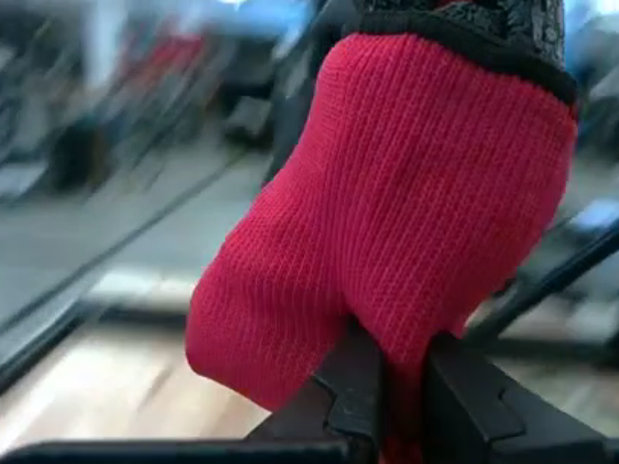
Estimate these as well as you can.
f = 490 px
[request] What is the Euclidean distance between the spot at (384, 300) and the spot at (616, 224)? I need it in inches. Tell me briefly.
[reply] Best guess: 23.1 inches.
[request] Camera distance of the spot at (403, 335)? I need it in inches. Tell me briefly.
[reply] About 3.4 inches.
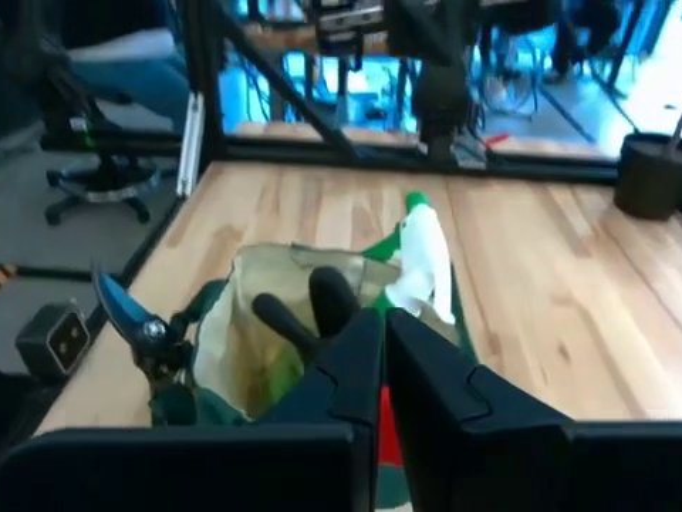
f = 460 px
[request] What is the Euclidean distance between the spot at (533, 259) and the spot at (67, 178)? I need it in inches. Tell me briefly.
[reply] Best guess: 89.2 inches.
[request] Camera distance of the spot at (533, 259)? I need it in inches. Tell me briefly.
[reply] About 22.3 inches.
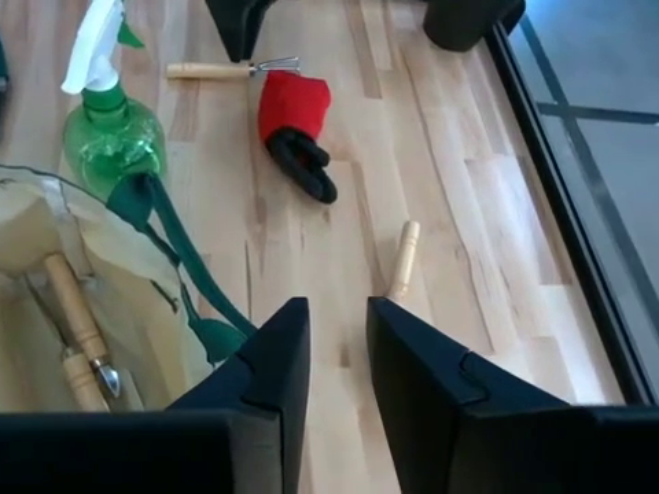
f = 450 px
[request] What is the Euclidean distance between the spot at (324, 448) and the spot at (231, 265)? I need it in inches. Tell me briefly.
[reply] Best guess: 6.9 inches.
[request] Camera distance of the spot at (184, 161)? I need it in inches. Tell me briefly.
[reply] About 17.5 inches.
